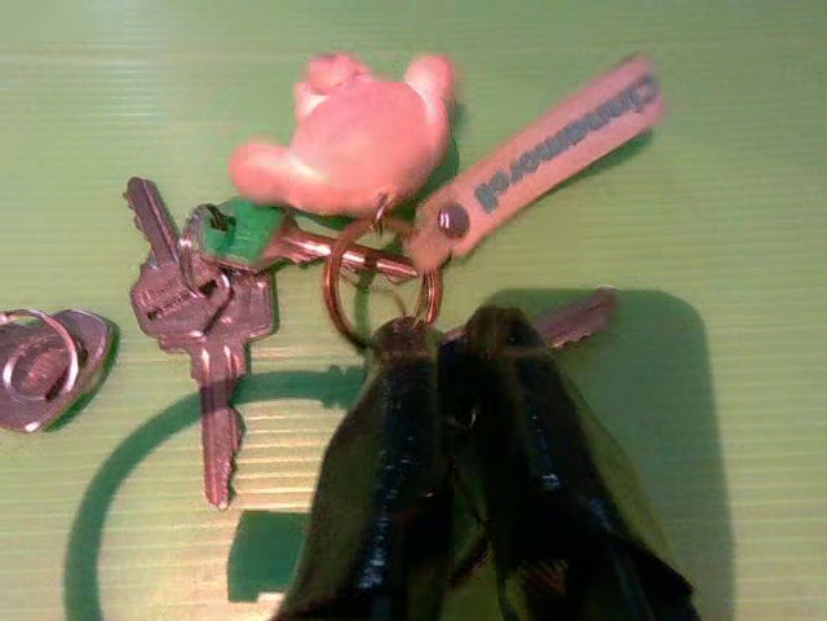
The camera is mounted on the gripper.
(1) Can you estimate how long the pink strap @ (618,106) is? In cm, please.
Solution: I'd put the pink strap @ (618,106) at 6.9 cm.
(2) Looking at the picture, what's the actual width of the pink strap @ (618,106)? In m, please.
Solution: 0.014 m, roughly.
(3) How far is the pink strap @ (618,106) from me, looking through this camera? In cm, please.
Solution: The camera is 11.4 cm from the pink strap @ (618,106).
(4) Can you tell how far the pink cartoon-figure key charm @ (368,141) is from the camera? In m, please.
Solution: Close to 0.106 m.
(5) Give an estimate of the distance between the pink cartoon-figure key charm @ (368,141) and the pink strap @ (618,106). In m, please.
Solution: About 0.056 m, straight-line.
